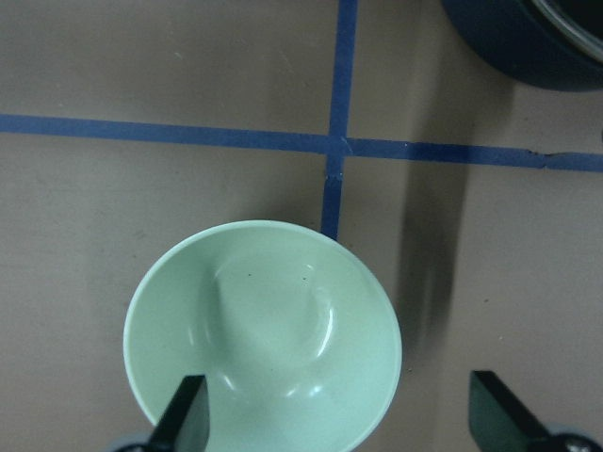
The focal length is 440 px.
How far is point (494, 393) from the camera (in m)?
0.13
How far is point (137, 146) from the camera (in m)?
0.25
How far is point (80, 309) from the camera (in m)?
0.27
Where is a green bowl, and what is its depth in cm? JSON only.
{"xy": [262, 306], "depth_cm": 26.3}
